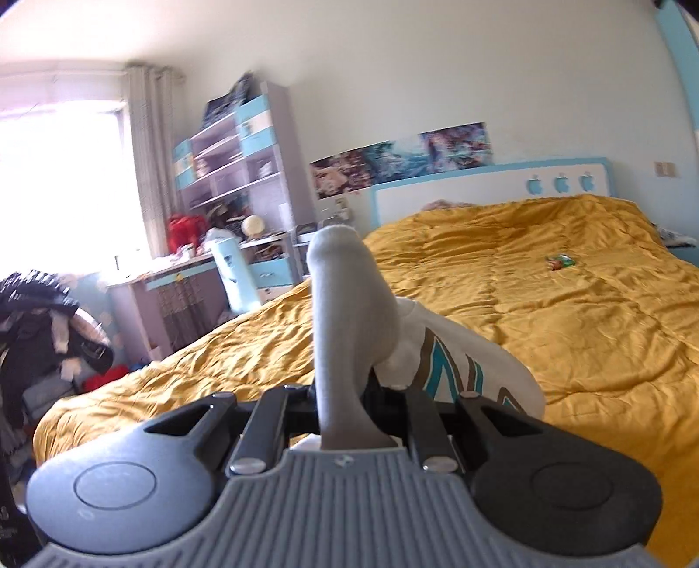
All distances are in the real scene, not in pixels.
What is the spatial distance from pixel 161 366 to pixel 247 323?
1.051 ft

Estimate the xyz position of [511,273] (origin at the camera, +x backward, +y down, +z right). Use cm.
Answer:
(-104.8, -7.2, 58.3)

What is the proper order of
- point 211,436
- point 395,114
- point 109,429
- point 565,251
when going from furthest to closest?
point 395,114 > point 565,251 > point 109,429 > point 211,436

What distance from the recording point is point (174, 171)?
2531mm

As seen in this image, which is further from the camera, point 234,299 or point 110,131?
point 110,131

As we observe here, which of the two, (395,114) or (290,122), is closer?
(395,114)

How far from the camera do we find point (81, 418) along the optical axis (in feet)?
1.371

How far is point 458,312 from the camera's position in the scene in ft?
2.442

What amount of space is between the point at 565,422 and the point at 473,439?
35.6cm

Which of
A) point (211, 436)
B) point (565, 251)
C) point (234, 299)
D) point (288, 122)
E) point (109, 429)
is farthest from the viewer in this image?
point (288, 122)

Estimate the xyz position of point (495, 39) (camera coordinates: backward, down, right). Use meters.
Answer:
(-1.423, -1.603, 0.942)

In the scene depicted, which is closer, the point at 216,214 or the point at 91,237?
the point at 91,237

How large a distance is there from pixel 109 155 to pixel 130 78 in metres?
0.782

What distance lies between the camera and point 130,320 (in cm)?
198.0

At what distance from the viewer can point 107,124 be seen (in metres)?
2.065

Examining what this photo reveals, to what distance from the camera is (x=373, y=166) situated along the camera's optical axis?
6.821 feet

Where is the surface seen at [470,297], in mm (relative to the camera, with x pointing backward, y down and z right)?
(-847, 8, 338)

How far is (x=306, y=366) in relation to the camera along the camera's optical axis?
2.040ft

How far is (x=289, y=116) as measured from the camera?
2.168 m

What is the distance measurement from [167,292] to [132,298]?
1.906 feet

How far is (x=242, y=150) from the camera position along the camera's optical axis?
7.442 feet

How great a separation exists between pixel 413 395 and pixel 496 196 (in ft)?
6.403

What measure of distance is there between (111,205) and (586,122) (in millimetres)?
3547
